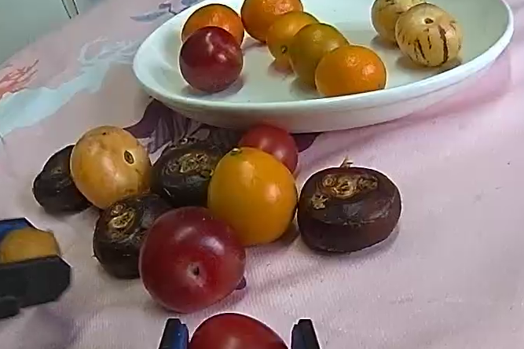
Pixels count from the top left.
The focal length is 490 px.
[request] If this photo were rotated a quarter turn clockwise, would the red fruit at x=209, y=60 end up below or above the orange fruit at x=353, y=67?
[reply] Above
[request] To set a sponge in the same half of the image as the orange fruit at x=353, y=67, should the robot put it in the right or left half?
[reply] Right
